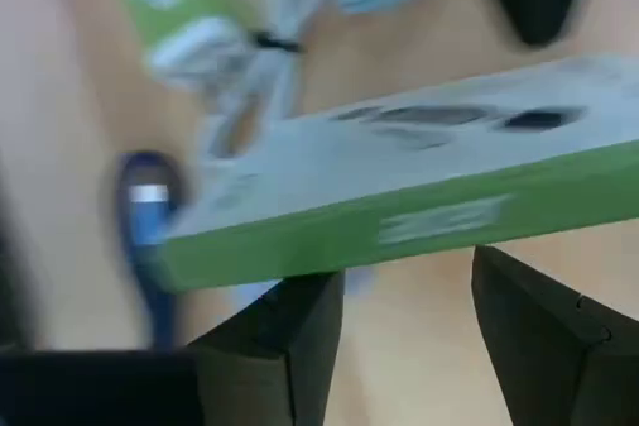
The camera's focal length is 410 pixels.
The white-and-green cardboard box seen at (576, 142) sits 2.2 inches from the gripper's fingertips.
